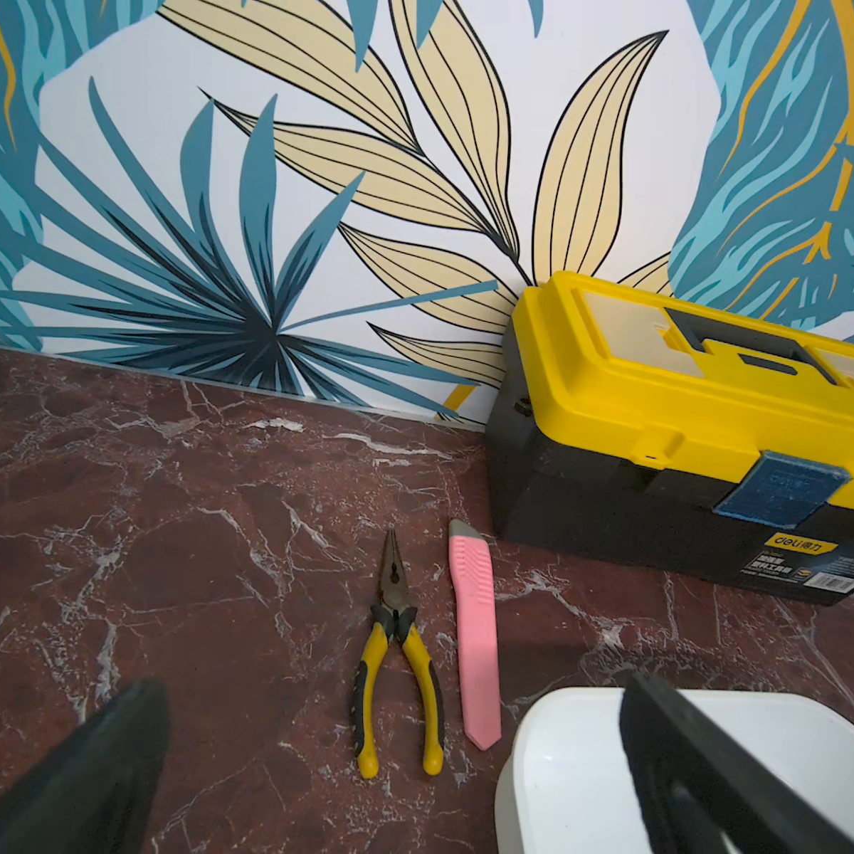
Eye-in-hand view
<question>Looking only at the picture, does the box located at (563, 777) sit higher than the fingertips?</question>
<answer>No.</answer>
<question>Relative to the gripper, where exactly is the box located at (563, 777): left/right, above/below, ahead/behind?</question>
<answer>10.5 cm to the right, 22.7 cm down and 10.9 cm forward.</answer>
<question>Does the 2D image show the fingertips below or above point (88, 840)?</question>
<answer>Above.</answer>
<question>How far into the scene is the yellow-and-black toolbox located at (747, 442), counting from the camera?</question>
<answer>32.2 cm.</answer>
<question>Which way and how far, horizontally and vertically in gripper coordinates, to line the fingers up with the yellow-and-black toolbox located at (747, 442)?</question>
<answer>23.9 cm to the right and 6.7 cm down.</answer>
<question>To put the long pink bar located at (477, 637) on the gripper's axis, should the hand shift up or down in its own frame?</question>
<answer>Down.</answer>
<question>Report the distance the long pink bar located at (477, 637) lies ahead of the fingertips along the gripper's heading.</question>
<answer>18.0 cm.</answer>
